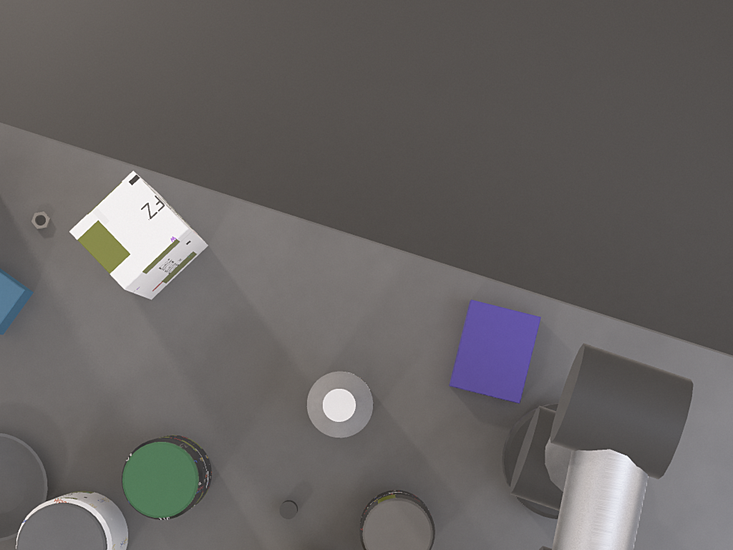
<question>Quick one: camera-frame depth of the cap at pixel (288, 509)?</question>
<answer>6.3 feet</answer>
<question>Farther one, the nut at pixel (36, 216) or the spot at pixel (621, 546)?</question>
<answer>The nut at pixel (36, 216)</answer>
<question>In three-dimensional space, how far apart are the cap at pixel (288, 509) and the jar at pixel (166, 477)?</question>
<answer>0.5 feet</answer>
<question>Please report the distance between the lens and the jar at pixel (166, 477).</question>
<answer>5.9 feet</answer>
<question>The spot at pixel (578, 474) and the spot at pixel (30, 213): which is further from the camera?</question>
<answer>The spot at pixel (30, 213)</answer>
